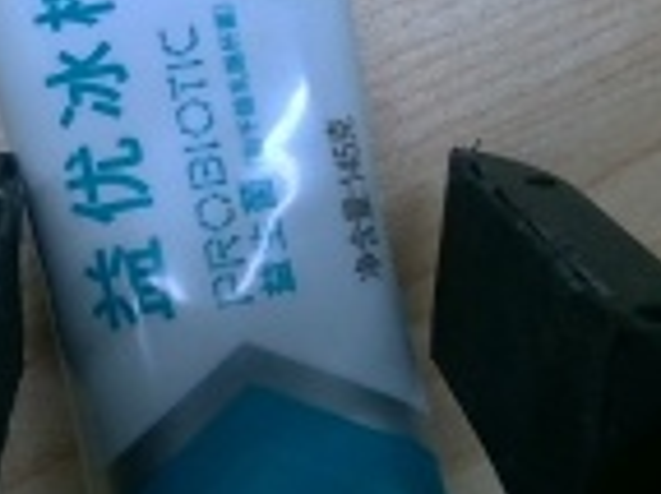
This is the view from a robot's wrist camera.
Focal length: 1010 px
Would you say the tube at [205, 223] lies more than 2in from where the camera is?
(a) Yes (b) No
Answer: (a) Yes
From this vantage point, how far off is pixel [122, 302]?
(a) 1.0in (b) 1.8in (c) 3.2in
Answer: (c) 3.2in
In this image, is pixel [552, 440] over 2in away from the camera?
(a) No (b) Yes
Answer: (b) Yes
Hey, which is nearer the camera, pixel [261, 417] or pixel [598, 191]?
(a) pixel [598, 191] (b) pixel [261, 417]
Answer: (b) pixel [261, 417]
How far away does pixel [344, 108] sit from the point where this was shot?
(a) 4.0in (b) 2.0in
Answer: (a) 4.0in
Distance from pixel [344, 108] to the tube at [205, 223]?
Answer: 0.8in
